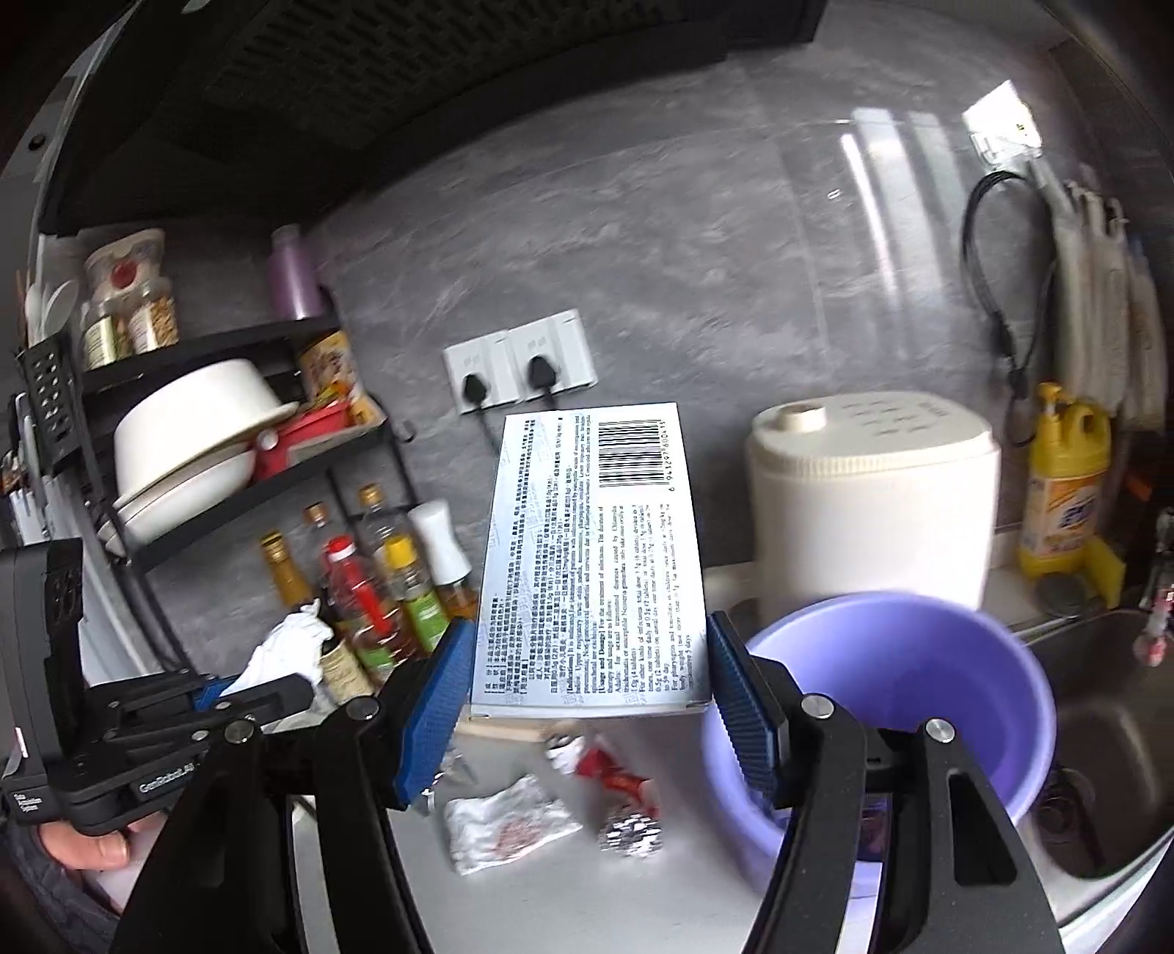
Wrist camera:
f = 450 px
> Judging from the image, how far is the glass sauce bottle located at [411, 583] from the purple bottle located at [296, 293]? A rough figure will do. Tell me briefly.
Approximately 42cm.
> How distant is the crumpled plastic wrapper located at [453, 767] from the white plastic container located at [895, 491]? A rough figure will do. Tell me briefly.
Looks like 46cm.
